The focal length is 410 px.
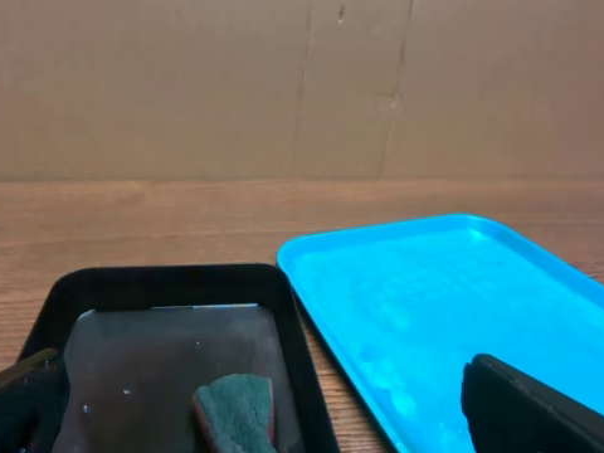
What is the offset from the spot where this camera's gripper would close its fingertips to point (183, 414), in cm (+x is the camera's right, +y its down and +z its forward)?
(-7.0, 9.1, 16.9)

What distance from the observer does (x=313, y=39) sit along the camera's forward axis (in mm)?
560

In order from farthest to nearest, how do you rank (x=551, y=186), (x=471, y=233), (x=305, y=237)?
(x=551, y=186), (x=471, y=233), (x=305, y=237)

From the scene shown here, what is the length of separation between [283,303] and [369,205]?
277mm

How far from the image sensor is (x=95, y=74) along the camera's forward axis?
0.510 metres

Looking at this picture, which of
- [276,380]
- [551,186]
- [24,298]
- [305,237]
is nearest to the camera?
[276,380]

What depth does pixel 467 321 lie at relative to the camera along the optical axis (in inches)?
15.01

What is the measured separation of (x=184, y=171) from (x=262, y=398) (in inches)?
16.66

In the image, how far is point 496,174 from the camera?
2.425 feet

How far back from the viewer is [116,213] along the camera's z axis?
0.490 meters

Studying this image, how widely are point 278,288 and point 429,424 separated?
150 millimetres

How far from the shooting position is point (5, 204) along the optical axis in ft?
1.583

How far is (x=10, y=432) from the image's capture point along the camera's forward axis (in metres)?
0.071

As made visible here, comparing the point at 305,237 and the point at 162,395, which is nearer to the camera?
the point at 162,395

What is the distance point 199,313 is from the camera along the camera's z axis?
34.8cm

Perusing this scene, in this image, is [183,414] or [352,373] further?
[352,373]

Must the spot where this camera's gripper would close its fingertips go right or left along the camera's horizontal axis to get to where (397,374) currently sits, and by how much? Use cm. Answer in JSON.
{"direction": "right", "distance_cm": 8.1}

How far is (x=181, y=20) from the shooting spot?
509mm

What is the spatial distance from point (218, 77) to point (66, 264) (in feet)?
1.034

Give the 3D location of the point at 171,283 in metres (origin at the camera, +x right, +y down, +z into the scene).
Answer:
(-0.110, 0.048, 0.336)

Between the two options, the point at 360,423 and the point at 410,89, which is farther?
the point at 410,89

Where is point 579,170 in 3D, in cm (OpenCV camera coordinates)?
(50.0, -10.1, 78.0)

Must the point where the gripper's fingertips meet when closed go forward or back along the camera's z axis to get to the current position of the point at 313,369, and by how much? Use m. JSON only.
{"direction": "forward", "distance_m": 0.170}

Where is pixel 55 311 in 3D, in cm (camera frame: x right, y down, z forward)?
(-18.7, 6.5, 29.4)

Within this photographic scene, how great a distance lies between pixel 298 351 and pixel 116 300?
0.159 m

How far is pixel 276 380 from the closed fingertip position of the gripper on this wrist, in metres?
0.218

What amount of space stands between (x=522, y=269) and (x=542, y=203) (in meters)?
0.240
